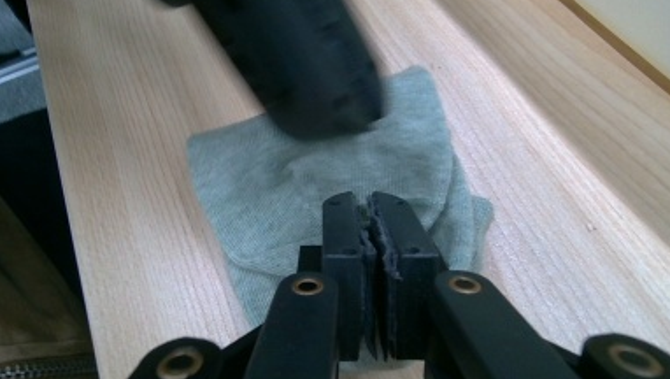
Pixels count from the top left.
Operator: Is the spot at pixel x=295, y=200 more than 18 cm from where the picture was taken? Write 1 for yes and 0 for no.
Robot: 0
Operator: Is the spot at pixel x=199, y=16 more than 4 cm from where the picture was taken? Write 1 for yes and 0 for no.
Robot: 1
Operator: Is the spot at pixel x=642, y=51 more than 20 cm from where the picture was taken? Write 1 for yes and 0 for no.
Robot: 0
